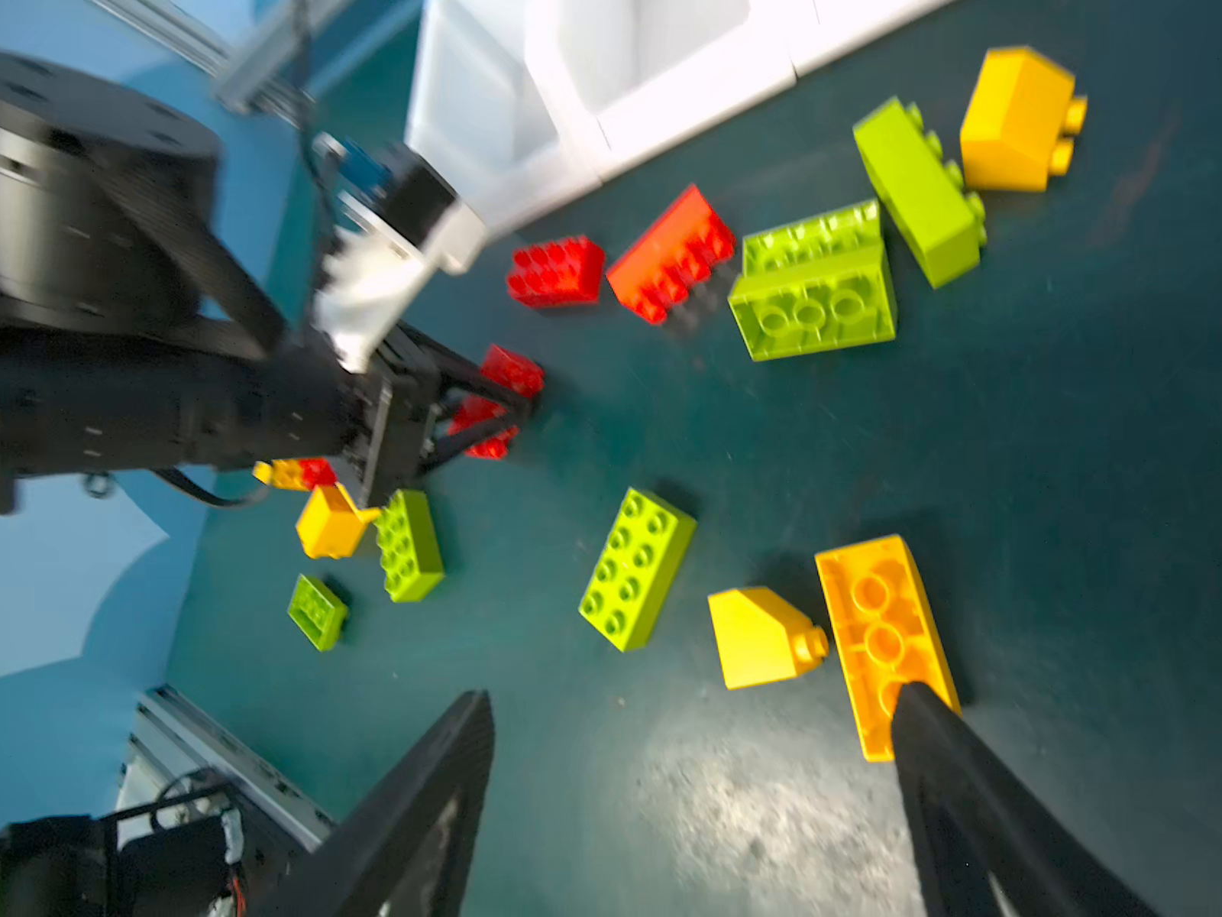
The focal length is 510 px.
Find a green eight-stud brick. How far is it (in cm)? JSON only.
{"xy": [635, 568], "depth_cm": 24.4}
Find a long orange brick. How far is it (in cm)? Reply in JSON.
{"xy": [876, 628], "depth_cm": 18.1}
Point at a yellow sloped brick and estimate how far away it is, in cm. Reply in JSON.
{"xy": [763, 639], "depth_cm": 19.2}
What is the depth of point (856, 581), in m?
0.19
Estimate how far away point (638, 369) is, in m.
0.29
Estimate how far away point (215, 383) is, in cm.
20.1
